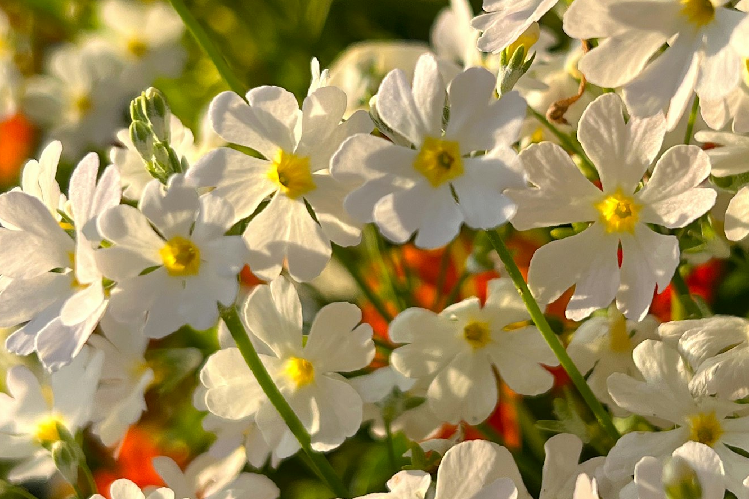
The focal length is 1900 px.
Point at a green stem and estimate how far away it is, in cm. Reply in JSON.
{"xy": [552, 336], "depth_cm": 18.8}
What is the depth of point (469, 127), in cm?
18.5
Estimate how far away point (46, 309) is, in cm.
18.8
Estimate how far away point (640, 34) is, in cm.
17.9
